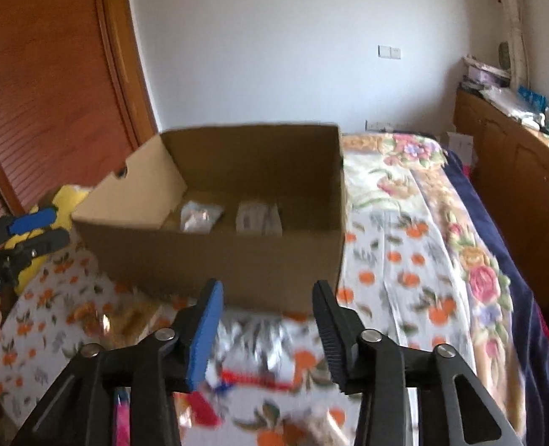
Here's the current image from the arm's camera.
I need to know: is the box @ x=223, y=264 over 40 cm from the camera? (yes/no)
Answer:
no
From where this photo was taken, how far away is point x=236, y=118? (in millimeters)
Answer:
The depth is 1996 mm.
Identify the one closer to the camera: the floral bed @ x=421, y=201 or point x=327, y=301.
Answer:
Should be point x=327, y=301.
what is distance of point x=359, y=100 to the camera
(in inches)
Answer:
Depth: 68.1 in.
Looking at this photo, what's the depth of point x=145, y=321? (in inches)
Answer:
Estimated at 9.8 in.
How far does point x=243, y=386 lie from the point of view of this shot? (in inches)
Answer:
Its depth is about 8.3 in.
